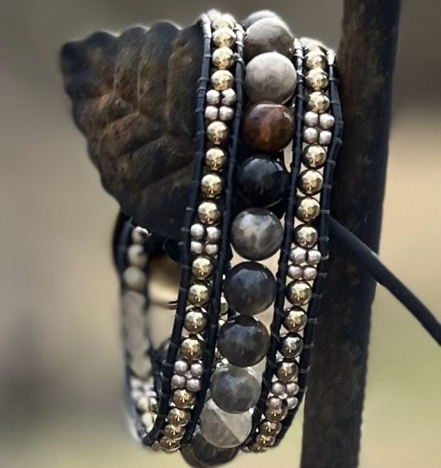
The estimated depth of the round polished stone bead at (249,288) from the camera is thirteen centimetres.
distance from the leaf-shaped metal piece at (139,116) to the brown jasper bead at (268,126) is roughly two centimetres
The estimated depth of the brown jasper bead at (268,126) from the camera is thirteen centimetres.
